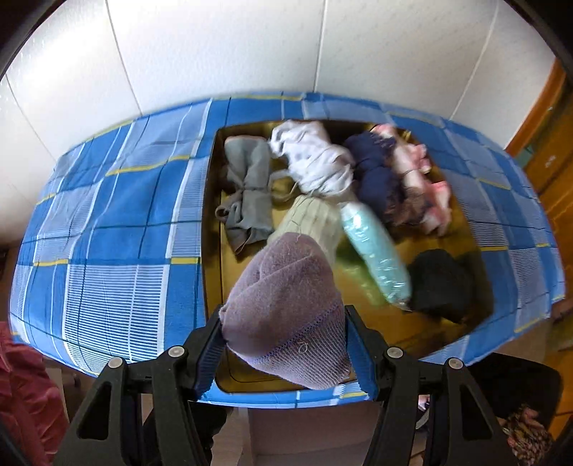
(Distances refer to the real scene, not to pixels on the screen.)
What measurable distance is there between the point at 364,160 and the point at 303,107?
8.01 inches

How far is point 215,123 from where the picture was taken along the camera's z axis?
33.0 centimetres

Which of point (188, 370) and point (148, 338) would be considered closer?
point (188, 370)

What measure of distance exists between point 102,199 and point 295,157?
0.321 m

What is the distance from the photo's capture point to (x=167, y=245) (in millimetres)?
236

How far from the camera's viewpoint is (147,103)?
1.142 feet

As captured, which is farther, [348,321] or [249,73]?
[249,73]

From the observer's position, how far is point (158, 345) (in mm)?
190

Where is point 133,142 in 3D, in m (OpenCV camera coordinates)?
(-0.303, -0.212, 0.325)

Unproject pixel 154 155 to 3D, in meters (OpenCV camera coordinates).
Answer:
(-0.220, -0.156, 0.301)

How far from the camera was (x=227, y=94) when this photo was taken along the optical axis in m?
0.377

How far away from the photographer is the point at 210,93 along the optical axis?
36.9 centimetres

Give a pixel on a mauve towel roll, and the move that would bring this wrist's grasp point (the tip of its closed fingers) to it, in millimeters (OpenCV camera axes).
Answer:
[287,305], offset (1, -10, -37)

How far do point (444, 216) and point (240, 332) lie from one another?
0.872 feet

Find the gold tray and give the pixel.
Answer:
(430, 333)

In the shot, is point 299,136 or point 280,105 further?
point 280,105

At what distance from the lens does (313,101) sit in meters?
0.364

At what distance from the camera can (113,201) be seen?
26.3cm

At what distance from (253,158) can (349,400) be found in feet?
0.974
